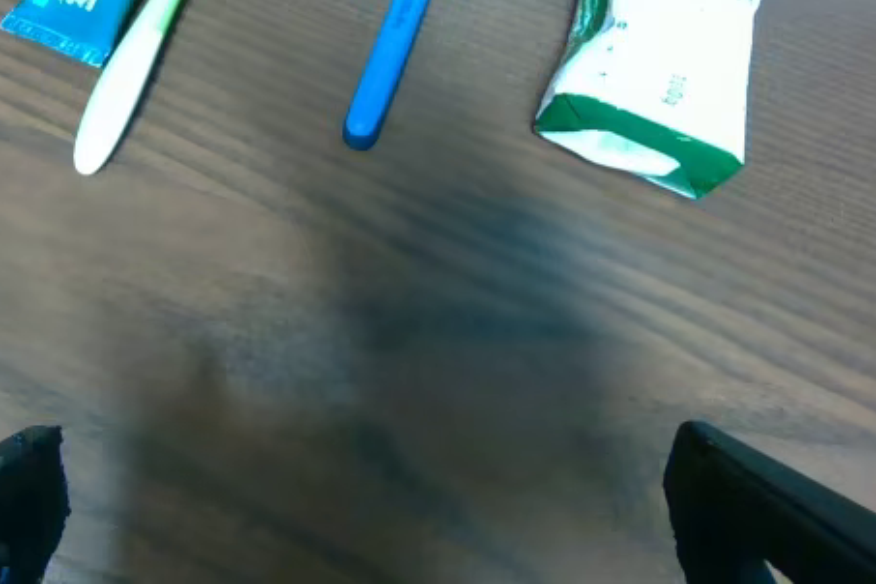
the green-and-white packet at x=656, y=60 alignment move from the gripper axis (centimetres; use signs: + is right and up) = 8.7, 3.9
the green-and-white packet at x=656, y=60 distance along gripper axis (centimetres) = 11.2
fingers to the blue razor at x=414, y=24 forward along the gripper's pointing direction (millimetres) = 146
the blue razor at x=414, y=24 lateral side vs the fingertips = right
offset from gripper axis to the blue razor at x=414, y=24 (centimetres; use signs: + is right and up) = 2.1, 4.4
